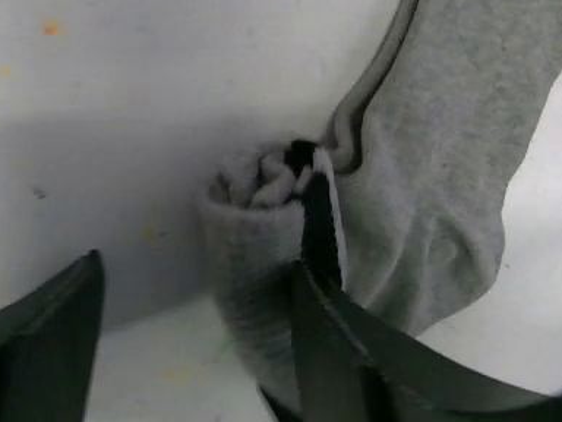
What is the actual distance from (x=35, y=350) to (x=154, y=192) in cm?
6.6

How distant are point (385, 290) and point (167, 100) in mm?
96

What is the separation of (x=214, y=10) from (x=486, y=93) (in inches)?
3.92

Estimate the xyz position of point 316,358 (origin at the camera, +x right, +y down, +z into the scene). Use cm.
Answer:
(0.7, 2.9, 11.4)

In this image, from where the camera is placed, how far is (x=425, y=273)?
0.650 feet

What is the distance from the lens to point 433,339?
23.8 cm

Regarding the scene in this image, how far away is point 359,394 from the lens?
8.0 cm

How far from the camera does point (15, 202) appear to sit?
5.19 inches

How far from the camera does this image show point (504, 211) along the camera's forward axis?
0.231 meters

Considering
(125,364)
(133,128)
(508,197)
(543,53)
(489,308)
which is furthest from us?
(489,308)

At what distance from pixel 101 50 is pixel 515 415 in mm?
117

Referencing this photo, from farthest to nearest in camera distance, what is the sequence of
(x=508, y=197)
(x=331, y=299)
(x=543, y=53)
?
1. (x=508, y=197)
2. (x=543, y=53)
3. (x=331, y=299)

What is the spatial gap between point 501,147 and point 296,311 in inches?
4.30

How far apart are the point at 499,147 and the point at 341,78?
0.072 meters

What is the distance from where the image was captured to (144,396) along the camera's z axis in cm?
17.3

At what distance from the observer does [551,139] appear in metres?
0.230

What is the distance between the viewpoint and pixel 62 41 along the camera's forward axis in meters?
0.125

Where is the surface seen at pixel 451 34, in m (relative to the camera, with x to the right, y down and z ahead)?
(0.051, -0.054, 0.179)

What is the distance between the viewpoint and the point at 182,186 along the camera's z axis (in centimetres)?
15.4

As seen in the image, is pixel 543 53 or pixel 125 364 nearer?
pixel 125 364

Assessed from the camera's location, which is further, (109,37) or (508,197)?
(508,197)

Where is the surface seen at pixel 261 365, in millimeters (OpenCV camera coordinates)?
(-6, 43, 162)
